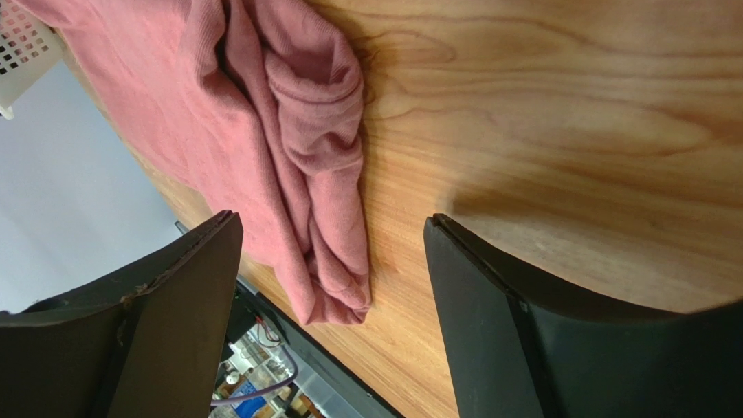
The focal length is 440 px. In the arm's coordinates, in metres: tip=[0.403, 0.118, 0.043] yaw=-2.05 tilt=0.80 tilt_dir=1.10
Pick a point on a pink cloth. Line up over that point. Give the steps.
Pink cloth: at (223, 71)
Where the gripper would land: (388, 171)
Error right in the picture ≈ -0.051 m
Error up in the picture ≈ 0.035 m
Picture right, in the arm's axes = (cos(yaw), sin(yaw)) = (cos(-2.05), sin(-2.05)) = (-0.461, -0.887)
Picture up, in the arm's axes = (-sin(yaw), cos(yaw)) = (0.887, -0.461)
Move = error right × picture right + error up × picture up = -0.051 × (-0.461, -0.887) + 0.035 × (0.887, -0.461) = (0.055, 0.029) m
New position = tip + move = (0.403, 0.118) + (0.055, 0.029) = (0.458, 0.147) m
Length of the move = √(0.055² + 0.029²) = 0.062 m
Lined up before the move (within 0.02 m)? 0.062 ≥ 0.02, so no
